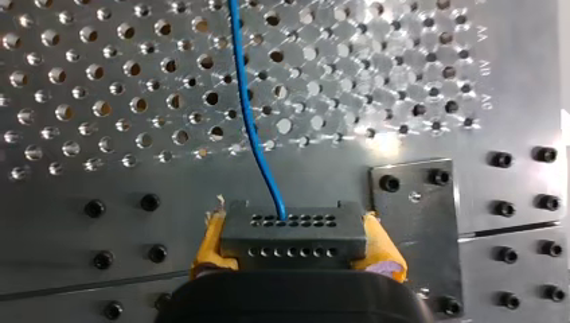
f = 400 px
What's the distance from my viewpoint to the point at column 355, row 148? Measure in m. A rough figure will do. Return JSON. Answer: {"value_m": 0.24}
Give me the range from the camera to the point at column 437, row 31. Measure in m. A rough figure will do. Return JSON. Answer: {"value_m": 0.24}
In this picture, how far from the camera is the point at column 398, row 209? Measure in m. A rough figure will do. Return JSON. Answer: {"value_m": 0.24}
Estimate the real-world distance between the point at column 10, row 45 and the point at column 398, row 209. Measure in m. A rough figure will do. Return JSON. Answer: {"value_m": 0.24}
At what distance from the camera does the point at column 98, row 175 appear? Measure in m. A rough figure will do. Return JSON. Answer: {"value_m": 0.23}
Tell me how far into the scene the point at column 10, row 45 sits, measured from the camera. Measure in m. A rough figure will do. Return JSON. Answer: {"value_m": 0.22}
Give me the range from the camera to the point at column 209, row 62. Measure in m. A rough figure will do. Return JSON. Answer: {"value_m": 0.23}
